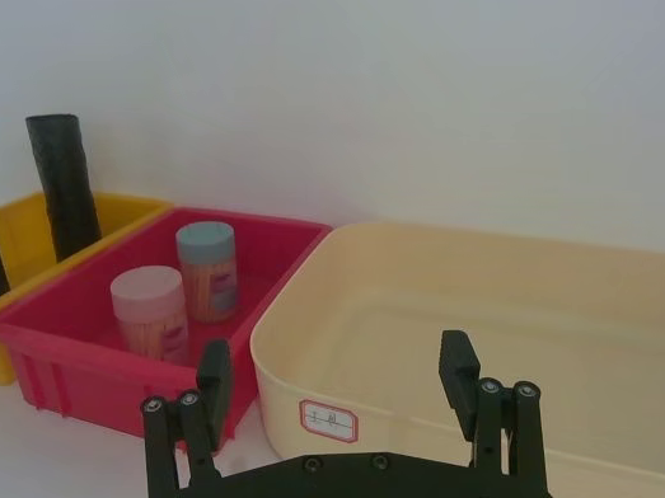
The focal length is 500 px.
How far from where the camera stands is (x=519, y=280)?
0.453 meters

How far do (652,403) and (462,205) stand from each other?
0.689 ft

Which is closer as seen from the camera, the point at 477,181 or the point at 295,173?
the point at 477,181

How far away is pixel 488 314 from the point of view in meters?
0.463

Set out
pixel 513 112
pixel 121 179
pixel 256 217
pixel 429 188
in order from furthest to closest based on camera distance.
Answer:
pixel 121 179 → pixel 256 217 → pixel 429 188 → pixel 513 112

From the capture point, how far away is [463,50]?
0.402 meters

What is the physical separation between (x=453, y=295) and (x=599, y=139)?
181mm

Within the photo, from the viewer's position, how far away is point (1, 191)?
61.4 cm

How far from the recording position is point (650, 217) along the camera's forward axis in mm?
415

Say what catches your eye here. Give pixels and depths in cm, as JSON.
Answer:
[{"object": "white sticker", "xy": [329, 419], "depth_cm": 25.5}]

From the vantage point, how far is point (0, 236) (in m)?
0.509

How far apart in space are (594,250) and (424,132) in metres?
0.175

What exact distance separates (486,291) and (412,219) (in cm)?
9.5

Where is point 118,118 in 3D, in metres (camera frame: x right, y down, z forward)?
(-0.227, -0.139, 0.521)

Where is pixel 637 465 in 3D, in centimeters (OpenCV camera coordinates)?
(19.5, 13.9, 32.3)

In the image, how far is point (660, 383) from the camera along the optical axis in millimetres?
385

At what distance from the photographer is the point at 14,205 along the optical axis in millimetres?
521

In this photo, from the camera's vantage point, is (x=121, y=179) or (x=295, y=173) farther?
(x=121, y=179)
